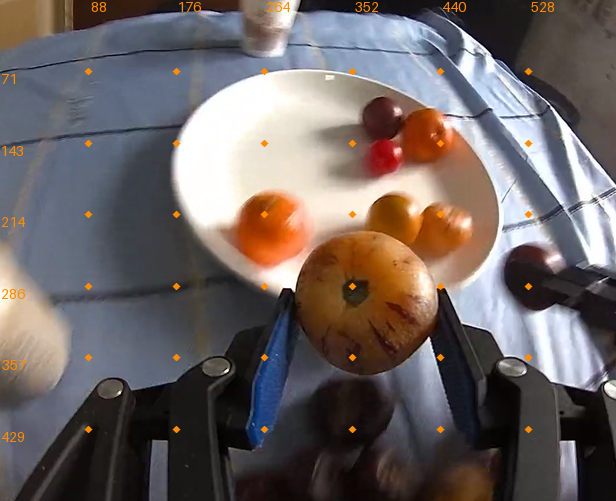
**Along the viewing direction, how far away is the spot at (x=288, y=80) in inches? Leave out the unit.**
12.8

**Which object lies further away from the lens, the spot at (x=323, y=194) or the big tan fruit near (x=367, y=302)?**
spot at (x=323, y=194)

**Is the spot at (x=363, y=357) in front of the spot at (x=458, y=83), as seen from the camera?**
Yes.

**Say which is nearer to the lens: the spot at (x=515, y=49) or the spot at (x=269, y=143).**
spot at (x=269, y=143)

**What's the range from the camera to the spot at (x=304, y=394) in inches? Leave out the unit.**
7.9

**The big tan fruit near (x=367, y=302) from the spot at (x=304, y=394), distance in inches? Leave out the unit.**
4.8

